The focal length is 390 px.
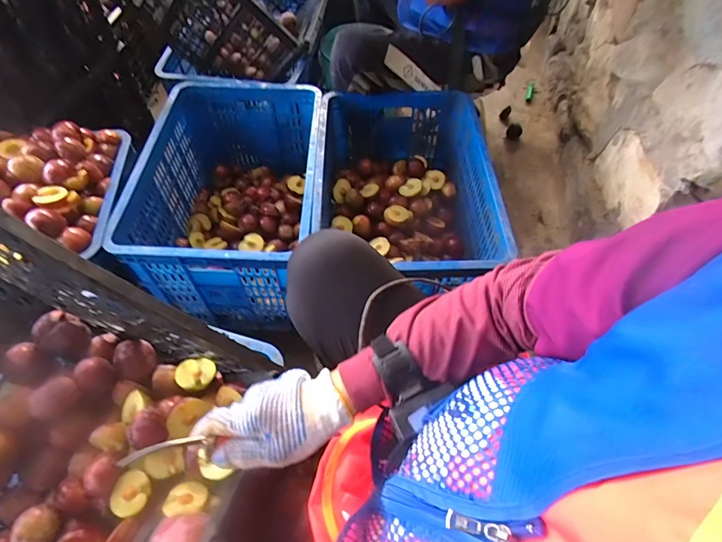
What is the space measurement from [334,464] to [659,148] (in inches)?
33.29

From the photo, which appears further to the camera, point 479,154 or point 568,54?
point 568,54

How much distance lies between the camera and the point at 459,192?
101.9cm

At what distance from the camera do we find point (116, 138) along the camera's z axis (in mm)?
830

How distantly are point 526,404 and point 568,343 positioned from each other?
6.4 cm

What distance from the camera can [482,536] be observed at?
0.213 meters

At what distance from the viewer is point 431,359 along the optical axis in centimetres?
37.9

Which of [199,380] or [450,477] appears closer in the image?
[450,477]

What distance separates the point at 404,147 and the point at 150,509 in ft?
3.288

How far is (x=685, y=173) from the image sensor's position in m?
0.725

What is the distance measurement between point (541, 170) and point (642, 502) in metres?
1.275

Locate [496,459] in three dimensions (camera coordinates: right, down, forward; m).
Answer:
(0.084, 0.117, 0.244)

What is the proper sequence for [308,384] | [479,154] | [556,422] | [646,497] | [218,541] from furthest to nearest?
[479,154], [308,384], [218,541], [556,422], [646,497]

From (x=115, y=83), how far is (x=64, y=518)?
1158 mm

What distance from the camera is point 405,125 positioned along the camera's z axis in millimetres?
1071

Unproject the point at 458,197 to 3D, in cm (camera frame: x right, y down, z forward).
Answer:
(25.5, -19.3, 102.7)

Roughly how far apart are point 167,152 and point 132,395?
0.617 meters

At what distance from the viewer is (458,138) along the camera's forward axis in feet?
3.261

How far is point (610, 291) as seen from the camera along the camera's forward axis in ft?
0.788

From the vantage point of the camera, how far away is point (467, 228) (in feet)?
3.138

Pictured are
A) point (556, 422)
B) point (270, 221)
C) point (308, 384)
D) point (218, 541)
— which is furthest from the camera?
point (270, 221)

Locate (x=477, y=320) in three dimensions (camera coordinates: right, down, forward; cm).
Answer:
(11.1, 4.7, 37.3)

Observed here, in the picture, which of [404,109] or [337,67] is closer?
[337,67]
